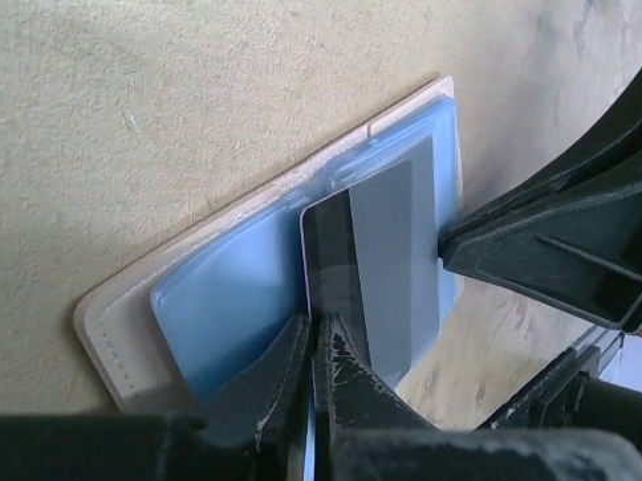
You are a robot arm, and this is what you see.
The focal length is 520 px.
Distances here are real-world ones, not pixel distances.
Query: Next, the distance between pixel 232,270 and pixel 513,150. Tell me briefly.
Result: The distance is about 20.2 cm.
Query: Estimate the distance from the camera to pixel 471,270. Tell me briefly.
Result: I'd estimate 19.4 cm.
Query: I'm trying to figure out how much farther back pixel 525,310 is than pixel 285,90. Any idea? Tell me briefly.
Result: Around 20.2 cm deeper.
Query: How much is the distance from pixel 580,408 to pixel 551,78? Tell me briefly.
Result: Around 27.8 cm.
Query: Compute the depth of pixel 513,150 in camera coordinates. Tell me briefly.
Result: The camera is 27.4 cm from pixel 513,150.
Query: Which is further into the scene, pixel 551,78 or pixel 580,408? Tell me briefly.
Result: I think pixel 580,408.
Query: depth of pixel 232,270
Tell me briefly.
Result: Its depth is about 12.6 cm.
